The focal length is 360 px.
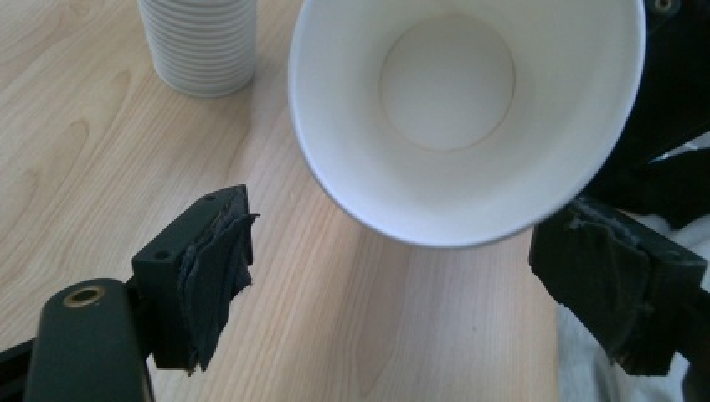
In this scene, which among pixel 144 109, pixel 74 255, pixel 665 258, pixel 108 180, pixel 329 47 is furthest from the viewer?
pixel 144 109

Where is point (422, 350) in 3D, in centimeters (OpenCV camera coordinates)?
(4.2, 9.2, 22.1)

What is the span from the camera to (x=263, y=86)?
0.28 m

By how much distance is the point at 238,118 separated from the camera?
0.869 ft

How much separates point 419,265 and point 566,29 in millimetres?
182

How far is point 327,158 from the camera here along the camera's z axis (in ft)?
0.30

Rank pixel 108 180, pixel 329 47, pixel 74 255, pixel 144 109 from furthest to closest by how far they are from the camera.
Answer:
pixel 144 109, pixel 108 180, pixel 74 255, pixel 329 47

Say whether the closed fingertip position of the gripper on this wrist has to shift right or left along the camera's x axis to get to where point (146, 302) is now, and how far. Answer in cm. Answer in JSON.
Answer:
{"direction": "left", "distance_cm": 4.9}

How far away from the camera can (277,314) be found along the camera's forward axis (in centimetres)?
20.9

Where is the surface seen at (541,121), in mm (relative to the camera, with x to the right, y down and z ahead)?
(50, -21, 96)

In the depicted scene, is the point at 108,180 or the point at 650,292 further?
the point at 108,180

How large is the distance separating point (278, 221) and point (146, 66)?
0.16 meters

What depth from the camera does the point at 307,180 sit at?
0.26m

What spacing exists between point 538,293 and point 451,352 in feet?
0.28

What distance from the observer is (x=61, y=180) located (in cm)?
21.2

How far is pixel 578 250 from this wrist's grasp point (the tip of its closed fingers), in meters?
0.05

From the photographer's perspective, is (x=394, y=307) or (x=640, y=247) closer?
(x=640, y=247)

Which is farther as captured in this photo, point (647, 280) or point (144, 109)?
point (144, 109)

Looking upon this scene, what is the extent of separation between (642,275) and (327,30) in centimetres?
8.5

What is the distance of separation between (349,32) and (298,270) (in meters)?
0.16

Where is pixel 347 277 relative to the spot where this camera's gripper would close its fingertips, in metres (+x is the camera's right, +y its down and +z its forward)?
(-0.014, 0.042, 0.118)

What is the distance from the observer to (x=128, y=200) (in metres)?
0.22

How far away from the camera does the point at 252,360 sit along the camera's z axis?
0.20 m

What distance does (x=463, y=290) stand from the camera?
0.812ft

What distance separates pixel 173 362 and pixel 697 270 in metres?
0.10

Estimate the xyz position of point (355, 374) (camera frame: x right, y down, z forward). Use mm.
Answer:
(1, 99, 205)

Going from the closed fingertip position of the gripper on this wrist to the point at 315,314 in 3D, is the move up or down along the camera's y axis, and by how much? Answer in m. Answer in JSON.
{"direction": "down", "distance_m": 0.061}
